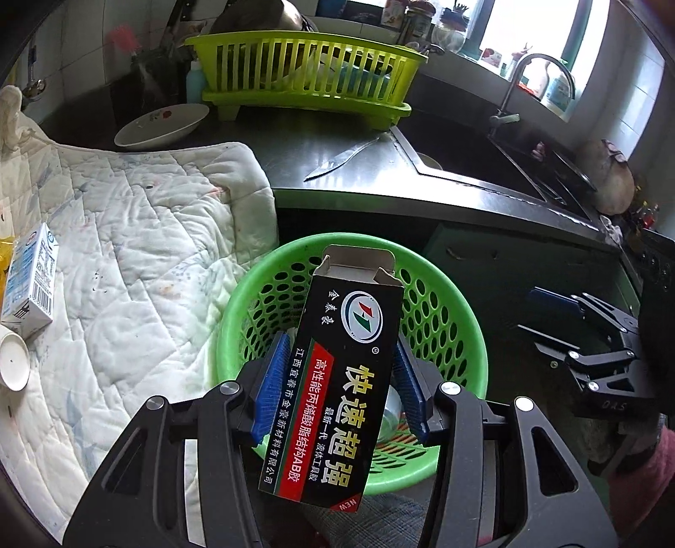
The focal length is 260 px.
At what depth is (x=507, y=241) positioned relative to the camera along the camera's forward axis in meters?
0.43

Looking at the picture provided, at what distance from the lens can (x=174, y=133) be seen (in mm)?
296

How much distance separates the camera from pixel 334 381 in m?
0.09

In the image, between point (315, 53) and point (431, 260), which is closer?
point (315, 53)

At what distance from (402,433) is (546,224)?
1.578 ft

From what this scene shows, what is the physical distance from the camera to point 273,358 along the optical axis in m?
0.09

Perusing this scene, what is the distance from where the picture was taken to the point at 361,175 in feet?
1.11

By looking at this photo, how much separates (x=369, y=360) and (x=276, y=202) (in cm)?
25.4

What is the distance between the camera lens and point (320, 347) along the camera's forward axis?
0.321 ft

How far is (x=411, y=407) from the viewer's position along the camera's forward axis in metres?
0.08

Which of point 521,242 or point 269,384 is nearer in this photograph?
point 269,384

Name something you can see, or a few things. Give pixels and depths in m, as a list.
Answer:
- green basket (460,312): 0.275 m

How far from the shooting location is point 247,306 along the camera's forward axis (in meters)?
0.24

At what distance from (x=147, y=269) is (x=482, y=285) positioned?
1.941 feet

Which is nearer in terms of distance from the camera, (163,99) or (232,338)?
(232,338)

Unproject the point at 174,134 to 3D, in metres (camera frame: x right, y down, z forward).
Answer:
(-0.254, -0.211, 0.298)

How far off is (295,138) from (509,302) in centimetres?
65.8

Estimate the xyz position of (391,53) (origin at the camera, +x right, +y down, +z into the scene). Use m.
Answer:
(0.085, -0.364, 0.313)
